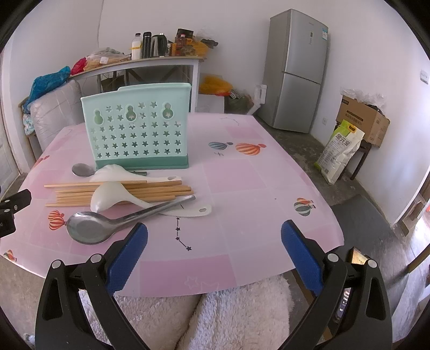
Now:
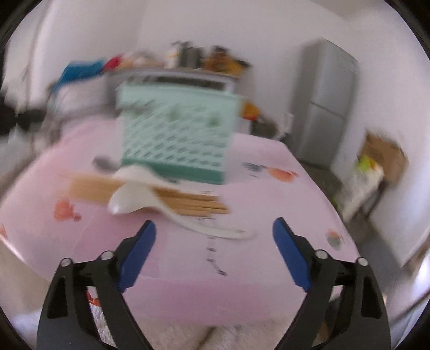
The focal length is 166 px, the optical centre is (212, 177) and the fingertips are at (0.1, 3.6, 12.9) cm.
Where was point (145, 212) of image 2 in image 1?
[119, 206]
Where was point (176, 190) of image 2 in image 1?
[144, 181]
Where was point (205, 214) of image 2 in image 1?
[171, 198]
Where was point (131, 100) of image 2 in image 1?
[92, 109]
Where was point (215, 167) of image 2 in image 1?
[178, 153]
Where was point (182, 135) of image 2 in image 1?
[143, 130]
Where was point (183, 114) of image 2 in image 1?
[140, 112]
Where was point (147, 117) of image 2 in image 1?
[109, 121]
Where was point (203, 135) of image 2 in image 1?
[161, 126]
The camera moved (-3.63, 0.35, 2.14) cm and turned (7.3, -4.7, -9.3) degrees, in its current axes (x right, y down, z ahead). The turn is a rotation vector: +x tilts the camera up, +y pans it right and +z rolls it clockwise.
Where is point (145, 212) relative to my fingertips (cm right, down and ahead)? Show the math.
Match in image 1: (119, 206)
Lens distortion: too large to triangulate
Depth by eye ≈ 19.5 cm
Right of the camera ≈ -8.6 cm
Down from the camera ≈ 4.4 cm
Offset = (right, down, depth) − fingertips = (-8.6, 4.4, 19.5) − (0.1, 3.6, 12.9) = (-8.7, 0.8, 6.6) cm
Is that point where the fingertips would close? no
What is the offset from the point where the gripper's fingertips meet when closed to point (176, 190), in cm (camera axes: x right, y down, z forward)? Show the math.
Match in image 1: (144, 181)
Lens distortion: too large to triangulate
Depth by eye ≈ 22.7 cm
Right of the camera ≈ -5.1 cm
Down from the camera ≈ 1.7 cm
Offset = (right, down, depth) − fingertips = (-5.1, 1.7, 22.7) − (0.1, 3.6, 12.9) = (-5.2, -1.9, 9.8) cm
Is that point where the fingertips would close? no
